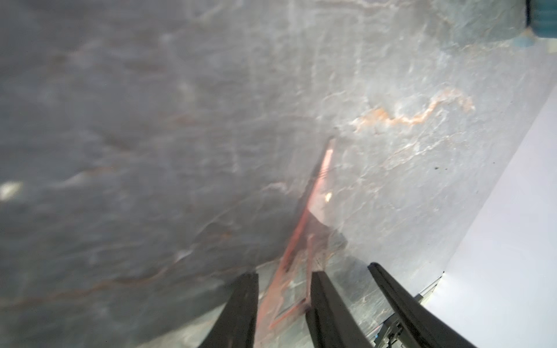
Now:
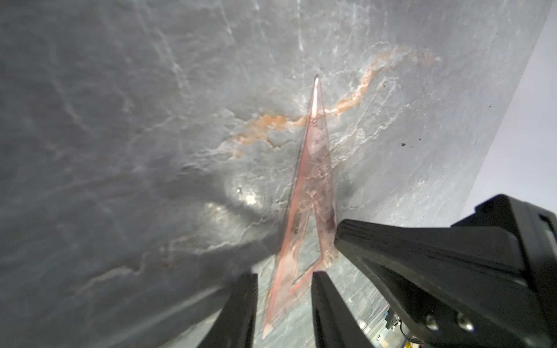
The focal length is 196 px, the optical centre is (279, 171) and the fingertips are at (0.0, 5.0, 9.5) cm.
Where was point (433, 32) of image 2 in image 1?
[476, 86]
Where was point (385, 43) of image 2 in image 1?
[449, 84]
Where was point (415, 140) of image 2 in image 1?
[443, 168]
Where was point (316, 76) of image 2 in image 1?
[410, 92]
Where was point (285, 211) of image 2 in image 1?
[362, 187]
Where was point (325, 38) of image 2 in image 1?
[422, 68]
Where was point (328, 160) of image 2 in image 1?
[395, 158]
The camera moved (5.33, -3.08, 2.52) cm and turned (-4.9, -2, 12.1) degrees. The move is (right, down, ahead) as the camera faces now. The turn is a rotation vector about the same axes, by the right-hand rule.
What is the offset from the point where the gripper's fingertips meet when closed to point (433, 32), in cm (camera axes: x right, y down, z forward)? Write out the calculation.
Same point in image 1: (476, 86)
Lens distortion: small
With the camera's turn undone = (476, 86) rotated by (4.9, 2, -12.1) degrees = (475, 17)
Disparity in x = 475 - 433 = 42 px
Pixels from centre = 475 - 279 = 196 px
Depth = (focal length · move right - pixels from centre · move ahead) / disparity = (196 · 5.33 - 196 · 2.52) / 42 = (1044.68 - 493.92) / 42 = 550.76 / 42 = 13.1 cm
Right of the camera ≈ 10.3 cm
Down from the camera ≈ -8.8 cm
From the fingertips = (right, down, depth) - fingertips = (10.3, -8.8, 13.1) - (0.0, 5.0, 9.5) = (10.3, -13.8, 3.6) cm
Between the fingers? no
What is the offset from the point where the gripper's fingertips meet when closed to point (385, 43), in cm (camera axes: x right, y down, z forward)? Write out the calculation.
Same point in image 1: (449, 84)
Lens distortion: small
With the camera's turn undone = (449, 84) rotated by (4.9, 2, -12.1) degrees = (445, 22)
Disparity in x = 445 - 385 = 60 px
Pixels from centre = 445 - 279 = 166 px
Depth = (focal length · move right - pixels from centre · move ahead) / disparity = (196 · 5.33 - 166 · 2.52) / 60 = (1044.68 - 418.32) / 60 = 626.36 / 60 = 10.4 cm
Right of the camera ≈ 5.6 cm
Down from the camera ≈ -6.4 cm
From the fingertips = (right, down, depth) - fingertips = (5.6, -6.4, 10.4) - (0.0, 5.0, 9.5) = (5.6, -11.4, 0.9) cm
Between the fingers? no
